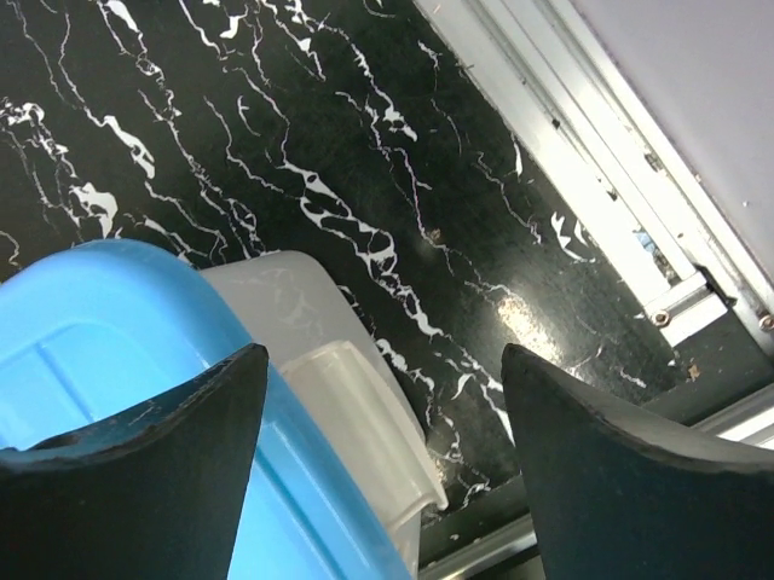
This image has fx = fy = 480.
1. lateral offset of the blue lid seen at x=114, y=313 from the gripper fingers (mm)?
84 mm to the left, roughly.
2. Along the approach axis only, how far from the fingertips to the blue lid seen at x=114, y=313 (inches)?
Approx. 0.3 in.
